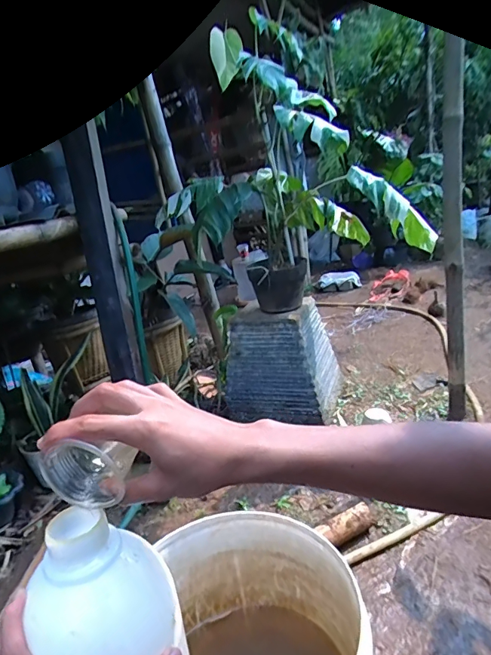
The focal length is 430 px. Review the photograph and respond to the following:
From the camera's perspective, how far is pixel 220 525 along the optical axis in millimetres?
667

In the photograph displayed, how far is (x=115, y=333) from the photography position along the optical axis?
4.268ft

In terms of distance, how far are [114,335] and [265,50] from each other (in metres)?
1.07

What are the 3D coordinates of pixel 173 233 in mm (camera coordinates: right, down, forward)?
(-269, -349, 1592)

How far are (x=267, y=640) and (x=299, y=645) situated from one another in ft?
0.18

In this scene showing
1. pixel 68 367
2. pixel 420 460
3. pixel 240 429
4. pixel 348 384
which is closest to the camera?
pixel 420 460

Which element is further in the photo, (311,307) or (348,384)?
(348,384)

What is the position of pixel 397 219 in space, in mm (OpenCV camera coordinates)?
(494, -350, 1390)

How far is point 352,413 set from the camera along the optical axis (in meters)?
1.64

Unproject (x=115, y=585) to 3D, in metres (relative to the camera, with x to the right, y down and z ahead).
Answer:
(-0.103, 0.205, 0.341)

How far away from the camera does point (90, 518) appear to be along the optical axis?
342 millimetres

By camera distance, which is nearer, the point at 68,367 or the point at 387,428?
the point at 387,428

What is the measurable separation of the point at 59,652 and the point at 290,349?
1259 mm

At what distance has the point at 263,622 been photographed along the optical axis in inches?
28.01

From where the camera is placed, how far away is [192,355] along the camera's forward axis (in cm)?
225.7

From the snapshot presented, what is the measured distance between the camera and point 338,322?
2.86m

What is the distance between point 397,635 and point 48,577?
30.97 inches

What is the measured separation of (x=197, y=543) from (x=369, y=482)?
433mm

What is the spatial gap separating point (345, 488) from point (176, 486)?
0.13 metres

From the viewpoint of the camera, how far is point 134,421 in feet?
1.04

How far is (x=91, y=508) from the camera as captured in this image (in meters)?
0.35

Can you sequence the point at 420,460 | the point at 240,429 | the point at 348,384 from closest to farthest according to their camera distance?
1. the point at 420,460
2. the point at 240,429
3. the point at 348,384
